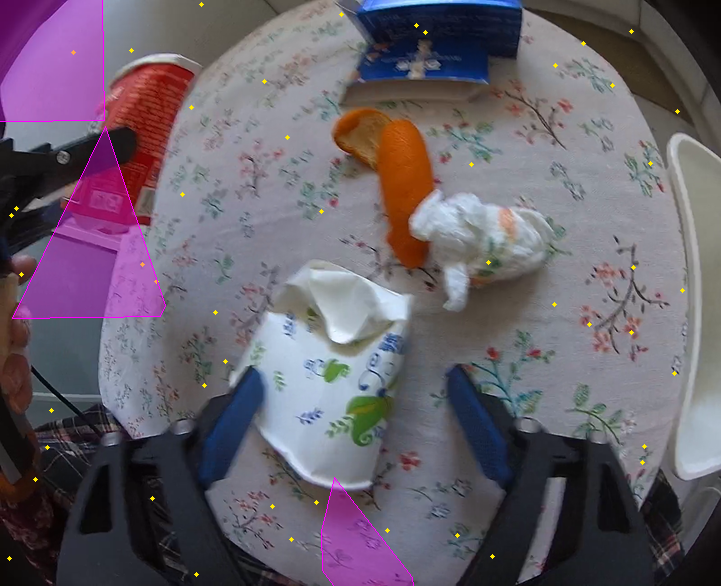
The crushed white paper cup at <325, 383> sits 3.9 in from the camera.
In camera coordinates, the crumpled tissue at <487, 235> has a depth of 3.6 in.
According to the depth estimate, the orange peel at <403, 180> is 4.5 in from the camera.
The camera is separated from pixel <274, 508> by 5.5 in.
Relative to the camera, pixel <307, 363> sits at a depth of 4.3 in.
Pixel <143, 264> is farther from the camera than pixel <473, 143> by 5.2 in.
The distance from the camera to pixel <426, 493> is 4.3 in.
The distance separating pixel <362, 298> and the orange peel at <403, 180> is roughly 2.2 in.
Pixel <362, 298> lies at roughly 4.0 in from the camera.
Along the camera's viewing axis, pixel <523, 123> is 4.4 in out.
